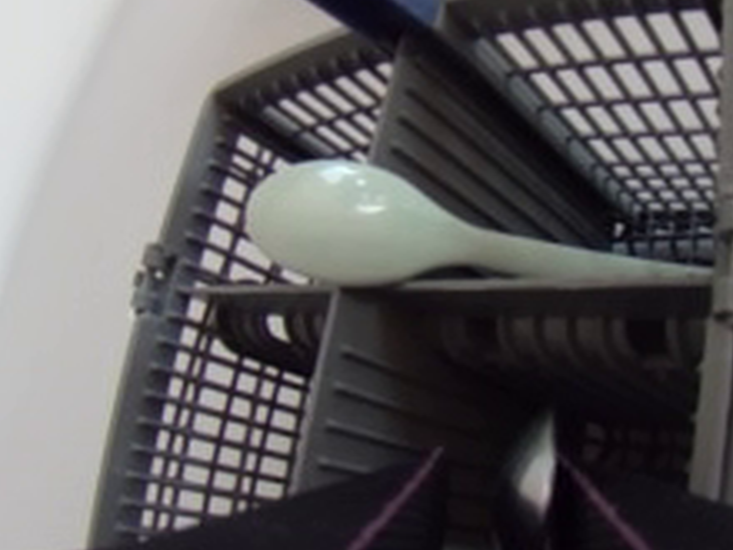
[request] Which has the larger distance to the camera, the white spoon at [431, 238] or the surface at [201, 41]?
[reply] the surface at [201, 41]
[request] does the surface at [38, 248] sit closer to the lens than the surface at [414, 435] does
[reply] no
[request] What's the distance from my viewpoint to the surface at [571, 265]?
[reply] 6 in
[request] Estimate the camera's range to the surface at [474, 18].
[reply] 6 in
